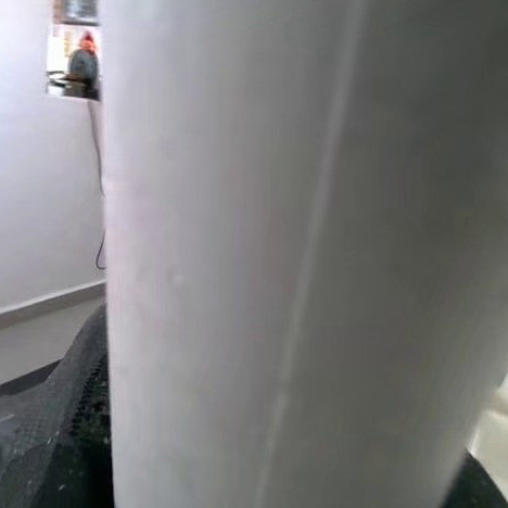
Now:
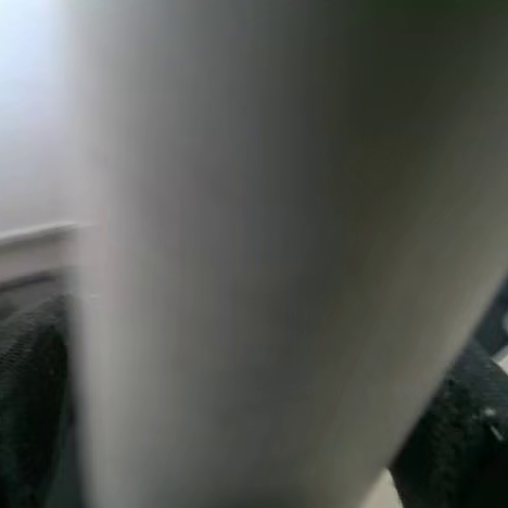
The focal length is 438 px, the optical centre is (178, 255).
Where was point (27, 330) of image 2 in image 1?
on the gripper
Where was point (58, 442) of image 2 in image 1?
on the gripper
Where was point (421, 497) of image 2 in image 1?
on the gripper
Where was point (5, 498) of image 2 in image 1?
on the gripper
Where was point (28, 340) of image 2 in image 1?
on the gripper
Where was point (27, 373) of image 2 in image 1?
on the gripper
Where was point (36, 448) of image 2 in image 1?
on the gripper
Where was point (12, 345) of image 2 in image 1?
on the gripper
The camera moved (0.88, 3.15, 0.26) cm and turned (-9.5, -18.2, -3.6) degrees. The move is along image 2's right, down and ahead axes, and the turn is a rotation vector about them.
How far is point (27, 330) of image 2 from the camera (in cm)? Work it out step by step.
Match in image 1: it moves with the camera, so can't triangulate
Depth by eye ~ 7.5 cm
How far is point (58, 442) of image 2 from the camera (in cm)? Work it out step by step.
Match in image 1: it moves with the camera, so can't triangulate
Depth by eye ~ 8.1 cm
